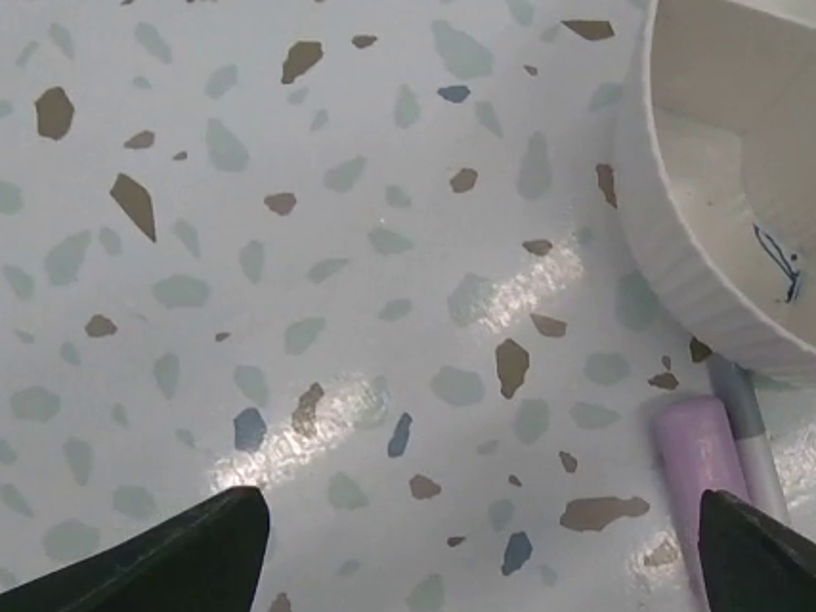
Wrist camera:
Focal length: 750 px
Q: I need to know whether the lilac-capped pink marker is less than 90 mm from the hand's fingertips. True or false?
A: false
